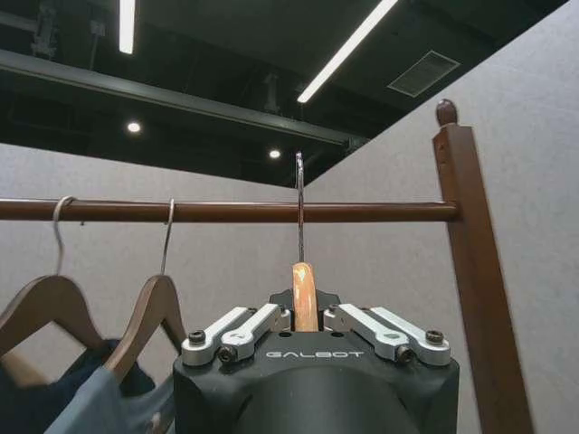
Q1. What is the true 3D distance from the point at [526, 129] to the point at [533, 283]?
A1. approximately 1.6 ft

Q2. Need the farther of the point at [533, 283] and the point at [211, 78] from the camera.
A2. the point at [211, 78]

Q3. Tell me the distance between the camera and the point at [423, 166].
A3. approximately 5.0 ft

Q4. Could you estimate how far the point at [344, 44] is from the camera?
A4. approximately 10.3 ft

